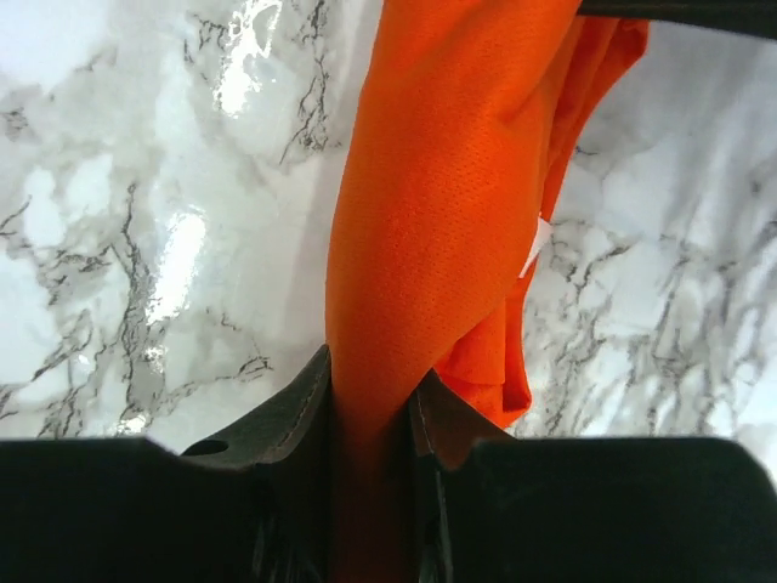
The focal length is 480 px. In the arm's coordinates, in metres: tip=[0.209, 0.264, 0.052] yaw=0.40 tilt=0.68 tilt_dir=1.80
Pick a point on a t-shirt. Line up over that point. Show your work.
T-shirt: at (424, 207)
Where the gripper would land: (372, 357)
Error right in the picture: about 0.009 m
Error up in the picture: about 0.046 m
Picture right, in the arm's axes = (cos(yaw), sin(yaw)) = (cos(0.40), sin(0.40)) = (0.921, 0.389)
Picture up, in the arm's axes = (-sin(yaw), cos(yaw)) = (-0.389, 0.921)
Move = error right * picture right + error up * picture up = 0.009 * (0.921, 0.389) + 0.046 * (-0.389, 0.921) = (-0.010, 0.046) m
Target = tip + move = (0.209, 0.264) + (-0.010, 0.046) = (0.199, 0.310) m
Distance to move = sqrt((-0.010)^2 + 0.046^2) = 0.047 m
Already lined up (within 0.02 m)? 0.047 >= 0.02, so no
